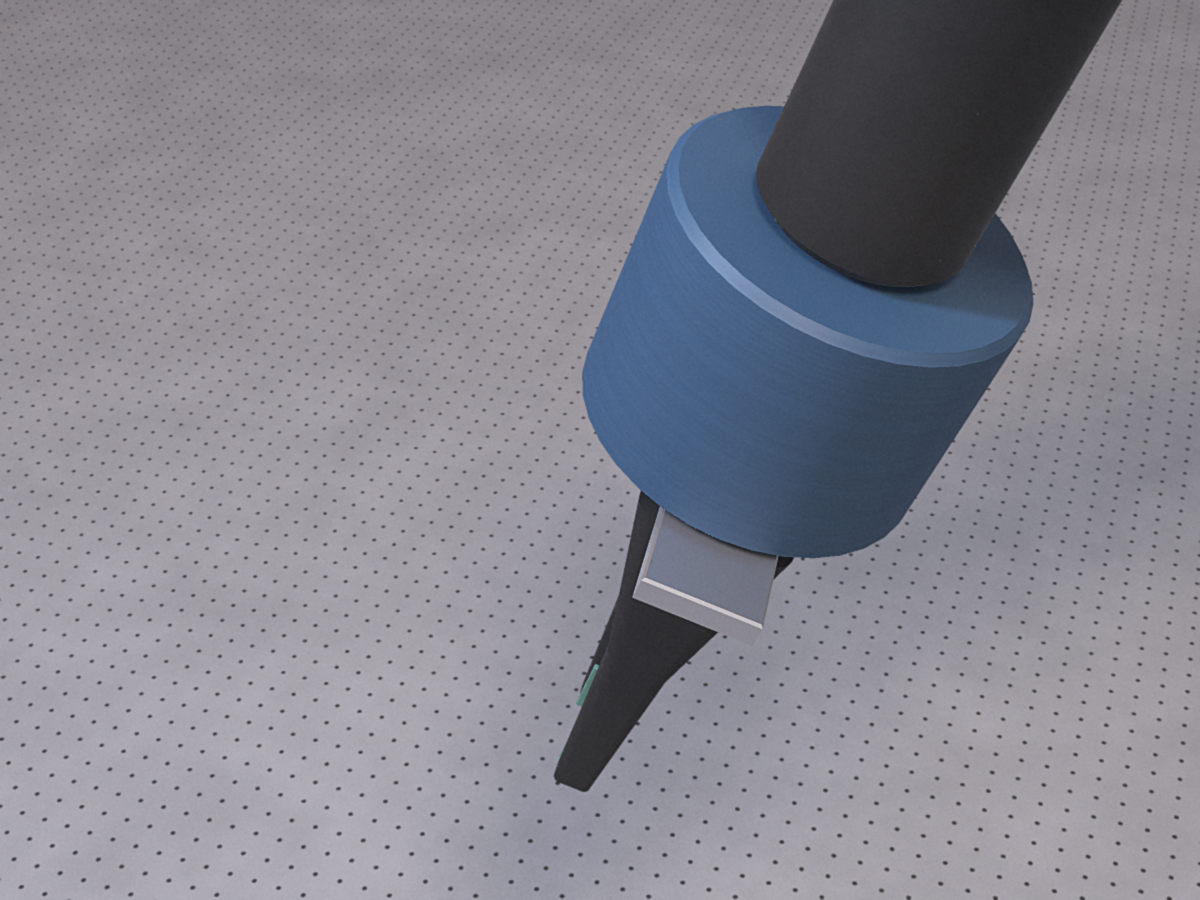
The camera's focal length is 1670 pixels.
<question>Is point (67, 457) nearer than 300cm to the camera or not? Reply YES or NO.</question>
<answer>YES</answer>
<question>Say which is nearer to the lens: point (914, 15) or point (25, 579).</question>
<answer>point (914, 15)</answer>
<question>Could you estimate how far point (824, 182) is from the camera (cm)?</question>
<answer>27.8cm</answer>
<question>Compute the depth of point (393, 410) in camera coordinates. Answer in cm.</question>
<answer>113.7cm</answer>
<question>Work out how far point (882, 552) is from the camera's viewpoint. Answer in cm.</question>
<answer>101.9cm</answer>
